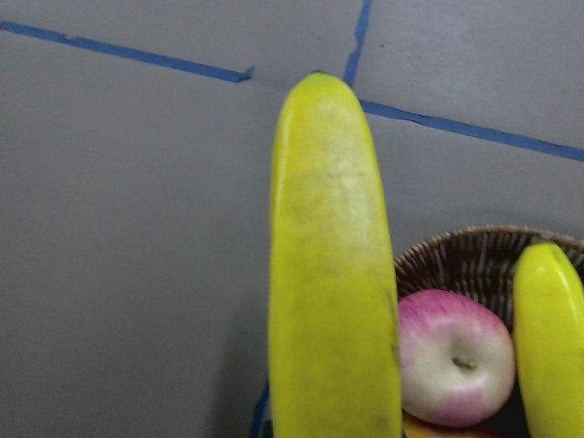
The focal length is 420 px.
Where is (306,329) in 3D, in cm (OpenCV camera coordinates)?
(0.4, 3.5, 13.1)

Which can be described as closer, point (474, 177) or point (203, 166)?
point (474, 177)

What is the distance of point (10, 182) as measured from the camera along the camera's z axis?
38.3 centimetres

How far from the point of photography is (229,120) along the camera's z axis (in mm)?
371

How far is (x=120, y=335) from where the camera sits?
0.351m

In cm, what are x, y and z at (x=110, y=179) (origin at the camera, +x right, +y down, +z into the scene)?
(-16.1, -3.4, 37.4)

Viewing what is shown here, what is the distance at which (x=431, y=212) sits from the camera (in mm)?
341

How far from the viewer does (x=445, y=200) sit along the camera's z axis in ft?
1.120

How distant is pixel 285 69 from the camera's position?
0.373m

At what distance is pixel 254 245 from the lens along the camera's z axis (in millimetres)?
352

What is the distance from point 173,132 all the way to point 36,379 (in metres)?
0.239

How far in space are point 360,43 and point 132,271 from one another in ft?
0.917

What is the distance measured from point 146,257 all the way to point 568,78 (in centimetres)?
38.3

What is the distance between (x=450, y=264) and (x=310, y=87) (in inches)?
7.77

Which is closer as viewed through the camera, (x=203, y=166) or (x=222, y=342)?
(x=222, y=342)

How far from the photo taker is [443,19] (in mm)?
366

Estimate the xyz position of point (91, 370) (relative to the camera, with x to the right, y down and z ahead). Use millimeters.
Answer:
(-167, 126, 349)

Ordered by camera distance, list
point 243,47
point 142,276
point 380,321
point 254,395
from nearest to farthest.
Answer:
point 380,321 → point 254,395 → point 142,276 → point 243,47

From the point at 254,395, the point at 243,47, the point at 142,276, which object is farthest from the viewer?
the point at 243,47

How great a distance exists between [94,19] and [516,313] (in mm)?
435

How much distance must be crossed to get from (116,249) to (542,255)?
1.061 ft

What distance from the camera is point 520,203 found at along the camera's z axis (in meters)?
0.335

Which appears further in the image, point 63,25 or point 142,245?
point 63,25
